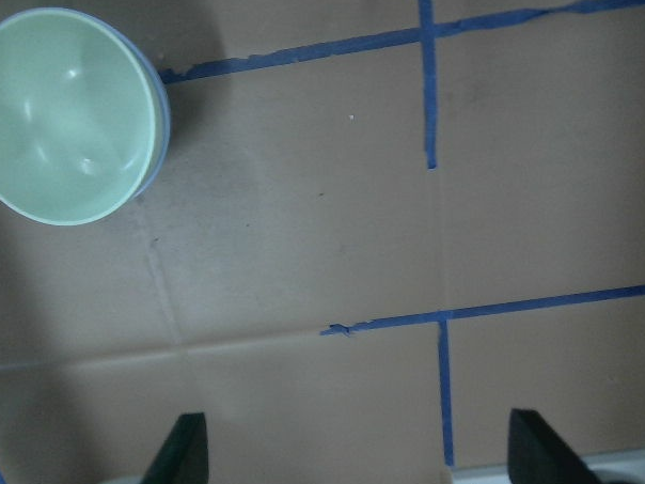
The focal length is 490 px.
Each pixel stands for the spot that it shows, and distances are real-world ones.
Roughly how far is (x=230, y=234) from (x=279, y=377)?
0.151 metres

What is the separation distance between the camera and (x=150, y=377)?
0.475 m

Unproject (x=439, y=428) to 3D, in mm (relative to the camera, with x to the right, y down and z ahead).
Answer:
(117, 187, 493)

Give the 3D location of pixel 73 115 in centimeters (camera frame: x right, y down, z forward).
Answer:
(-19.0, -9.6, 37.5)

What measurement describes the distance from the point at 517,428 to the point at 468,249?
29.1 cm

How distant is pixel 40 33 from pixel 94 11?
0.049 meters

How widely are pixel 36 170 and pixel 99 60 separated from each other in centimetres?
9.4

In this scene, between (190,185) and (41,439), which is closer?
(190,185)

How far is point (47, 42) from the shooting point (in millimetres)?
333

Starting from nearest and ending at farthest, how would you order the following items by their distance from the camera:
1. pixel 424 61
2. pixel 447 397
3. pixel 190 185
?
pixel 424 61 → pixel 190 185 → pixel 447 397

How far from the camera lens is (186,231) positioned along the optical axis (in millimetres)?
417

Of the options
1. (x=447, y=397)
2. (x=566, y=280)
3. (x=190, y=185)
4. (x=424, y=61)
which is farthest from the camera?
(x=447, y=397)

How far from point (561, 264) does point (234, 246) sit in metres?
0.280

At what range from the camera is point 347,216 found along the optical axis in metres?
0.409

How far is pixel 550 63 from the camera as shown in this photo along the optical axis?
36.0 centimetres

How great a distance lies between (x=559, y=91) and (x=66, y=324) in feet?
1.514

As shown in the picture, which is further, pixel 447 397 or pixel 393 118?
pixel 447 397

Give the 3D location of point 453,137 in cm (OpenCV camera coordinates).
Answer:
(10.1, -8.1, 38.2)

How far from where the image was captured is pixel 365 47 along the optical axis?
359 millimetres

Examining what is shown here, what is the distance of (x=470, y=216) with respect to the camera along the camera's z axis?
407 millimetres

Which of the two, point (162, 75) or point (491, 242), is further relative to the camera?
point (491, 242)

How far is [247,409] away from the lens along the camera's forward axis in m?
0.487

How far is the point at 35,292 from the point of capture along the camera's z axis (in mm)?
442
